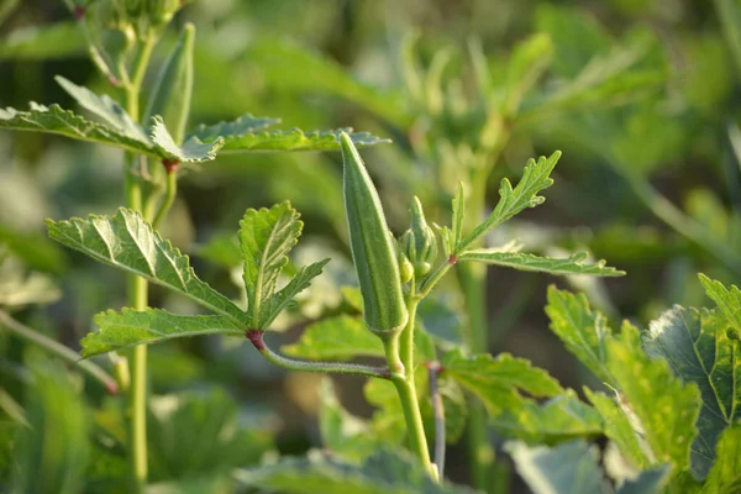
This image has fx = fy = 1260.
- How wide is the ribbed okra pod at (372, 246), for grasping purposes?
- 2.0 cm
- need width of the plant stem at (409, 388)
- 0.9 cm
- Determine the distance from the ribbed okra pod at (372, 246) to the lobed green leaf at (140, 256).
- 12.2 cm
